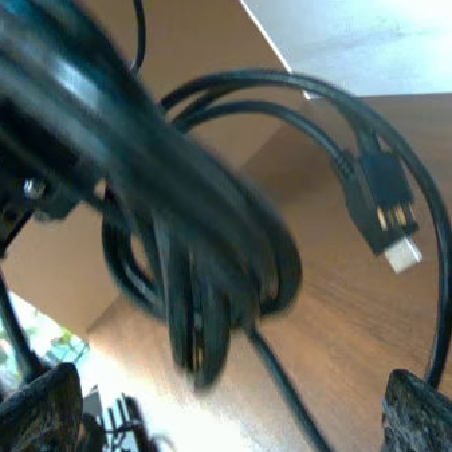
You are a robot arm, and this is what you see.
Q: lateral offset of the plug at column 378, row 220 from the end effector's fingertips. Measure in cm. 4.9 to the right
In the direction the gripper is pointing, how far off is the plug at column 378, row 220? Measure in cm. 6.9
